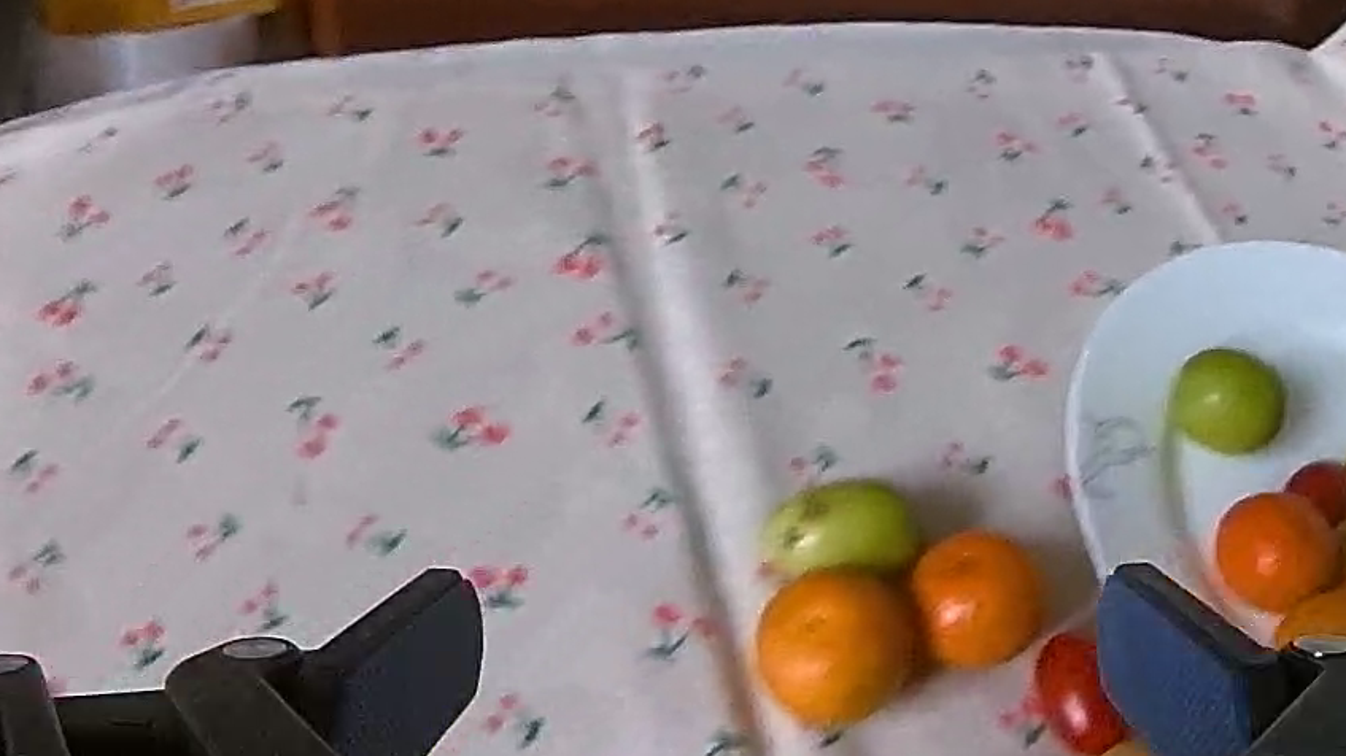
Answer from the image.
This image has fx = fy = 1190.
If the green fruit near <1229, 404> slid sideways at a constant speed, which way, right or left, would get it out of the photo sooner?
right
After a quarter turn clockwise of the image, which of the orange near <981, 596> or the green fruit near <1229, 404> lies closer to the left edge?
the orange
